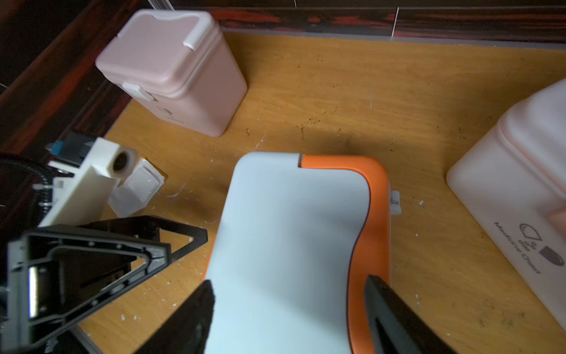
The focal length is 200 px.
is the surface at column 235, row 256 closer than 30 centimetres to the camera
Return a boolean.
True

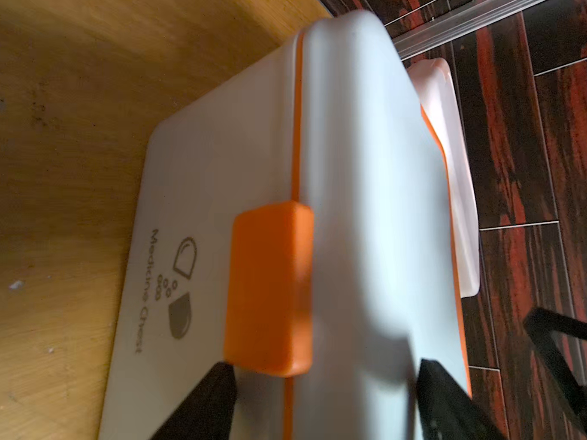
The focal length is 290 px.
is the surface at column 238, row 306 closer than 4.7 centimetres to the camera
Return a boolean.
False

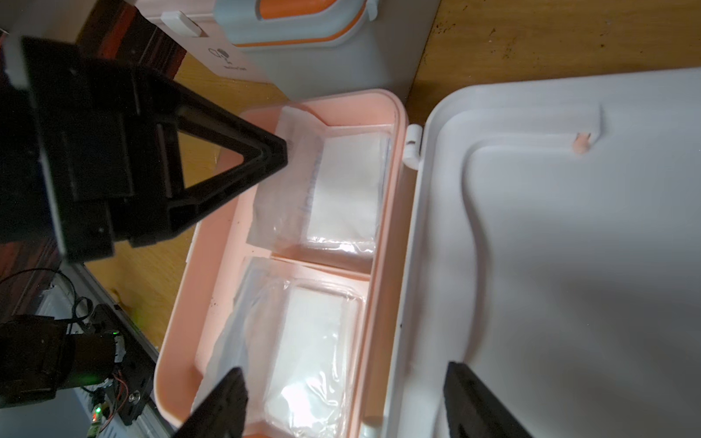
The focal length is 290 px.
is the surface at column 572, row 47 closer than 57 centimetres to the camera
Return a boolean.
True

